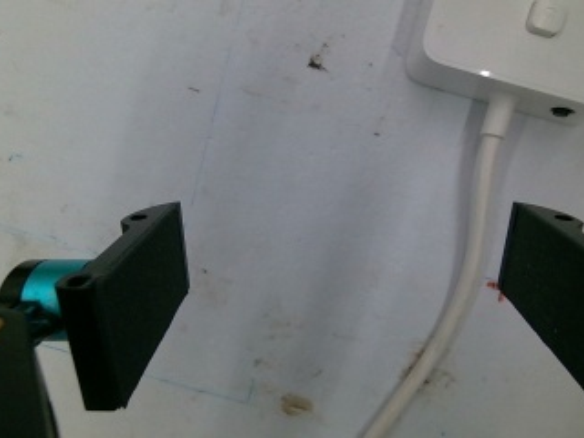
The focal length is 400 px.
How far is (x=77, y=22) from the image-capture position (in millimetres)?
191

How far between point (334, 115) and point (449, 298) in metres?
0.103

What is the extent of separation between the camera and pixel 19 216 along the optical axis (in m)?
0.203

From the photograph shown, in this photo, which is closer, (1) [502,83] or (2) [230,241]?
(1) [502,83]

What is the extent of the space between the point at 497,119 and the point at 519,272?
9.0 cm

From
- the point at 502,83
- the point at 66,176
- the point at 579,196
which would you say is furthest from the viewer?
the point at 66,176

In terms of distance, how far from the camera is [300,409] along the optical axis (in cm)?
19.9

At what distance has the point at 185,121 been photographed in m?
0.191

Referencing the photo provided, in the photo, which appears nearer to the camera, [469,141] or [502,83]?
[502,83]

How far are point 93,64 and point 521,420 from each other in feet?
0.888

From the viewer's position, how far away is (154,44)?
0.189m

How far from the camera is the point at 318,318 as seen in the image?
0.194 meters

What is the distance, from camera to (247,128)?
0.188m

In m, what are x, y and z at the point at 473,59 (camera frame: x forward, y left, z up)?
(0.150, -0.070, 0.062)

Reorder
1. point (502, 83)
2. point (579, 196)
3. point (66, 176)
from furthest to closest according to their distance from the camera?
point (66, 176) → point (579, 196) → point (502, 83)

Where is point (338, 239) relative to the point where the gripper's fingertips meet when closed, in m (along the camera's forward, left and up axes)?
(0.076, -0.008, -0.003)

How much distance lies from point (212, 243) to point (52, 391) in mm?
117

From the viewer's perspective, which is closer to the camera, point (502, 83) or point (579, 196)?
point (502, 83)

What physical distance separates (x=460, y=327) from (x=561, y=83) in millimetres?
114

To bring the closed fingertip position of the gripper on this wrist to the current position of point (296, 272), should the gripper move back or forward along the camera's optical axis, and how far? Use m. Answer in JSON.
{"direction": "forward", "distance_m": 0.080}

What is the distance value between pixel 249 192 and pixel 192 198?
0.028m

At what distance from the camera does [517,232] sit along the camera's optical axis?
100mm

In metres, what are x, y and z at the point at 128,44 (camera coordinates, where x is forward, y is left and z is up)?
(0.190, 0.077, 0.083)

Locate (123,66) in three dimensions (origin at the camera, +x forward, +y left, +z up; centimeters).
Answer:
(19.1, 8.0, 7.3)

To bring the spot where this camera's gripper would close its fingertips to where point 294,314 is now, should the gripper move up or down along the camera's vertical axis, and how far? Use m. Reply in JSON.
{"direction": "down", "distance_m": 0.039}

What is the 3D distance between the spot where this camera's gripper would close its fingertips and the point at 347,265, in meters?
0.080

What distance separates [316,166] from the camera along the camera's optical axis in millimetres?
187
